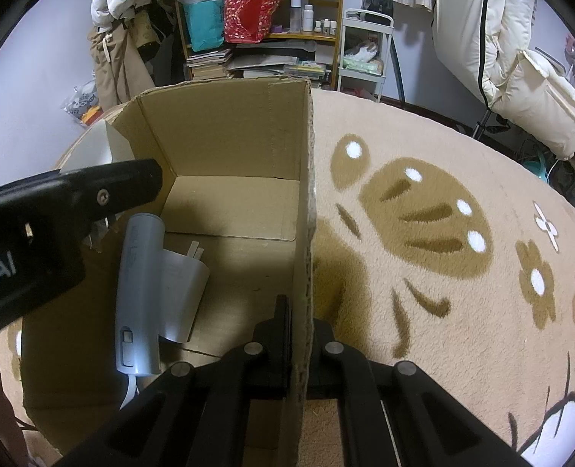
The light grey hair dryer at pixel (139, 293) — depth? Answer in a sentence.
Answer: The light grey hair dryer at pixel (139, 293) has a depth from the camera of 12 centimetres.
Estimate the camera's range to the surface at (191, 237). Answer in a sentence.
Answer: The camera sees the surface at (191, 237) at a depth of 20 centimetres.
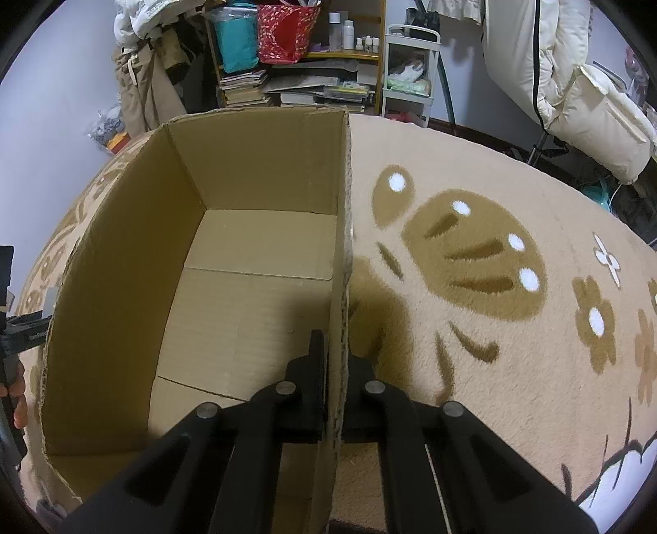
The butterfly rug at pixel (472, 197) — depth? Answer in a sentence.
Answer: The butterfly rug at pixel (472, 197) has a depth from the camera of 26 centimetres.
Estimate the camera's range to the cardboard box at pixel (255, 255). Answer in a sentence.
Answer: The camera sees the cardboard box at pixel (255, 255) at a depth of 21 centimetres.
